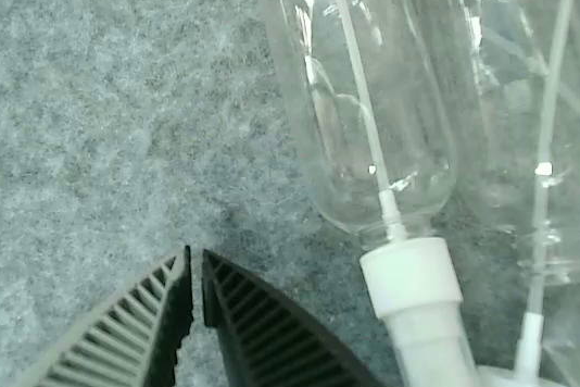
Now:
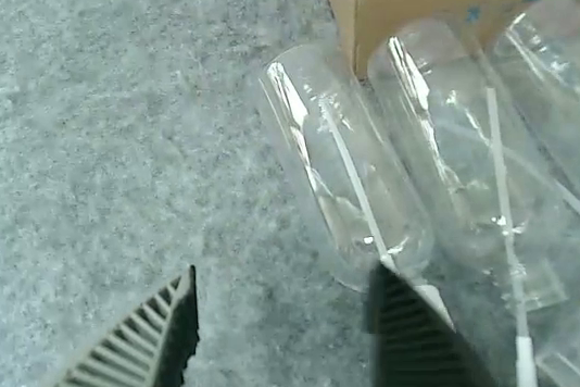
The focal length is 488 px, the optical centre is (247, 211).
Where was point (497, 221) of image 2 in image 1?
[531, 167]
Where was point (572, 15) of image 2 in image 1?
out of view
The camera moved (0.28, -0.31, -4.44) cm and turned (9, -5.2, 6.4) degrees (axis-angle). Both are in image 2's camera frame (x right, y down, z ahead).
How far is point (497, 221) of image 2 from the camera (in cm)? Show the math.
Match in image 1: (531, 167)
Lens distortion: small
Without the rotation = (531, 167) rotated by (-9, 5.2, -6.4) degrees = (589, 208)
Parallax in x = 589 - 497 = 92 px
Pixels from centre = 589 - 247 = 342 px
Depth = (focal length * move right - pixels from centre * move ahead) / parallax = (488 * 0.28 - 342 * (-4.44)) / 92 = (136.64 - (-1518.48)) / 92 = 1655.12 / 92 = 18.0 cm
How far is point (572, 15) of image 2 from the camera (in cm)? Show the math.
Match in image 1: out of view, so can't triangulate
Estimated depth: about 19.6 cm
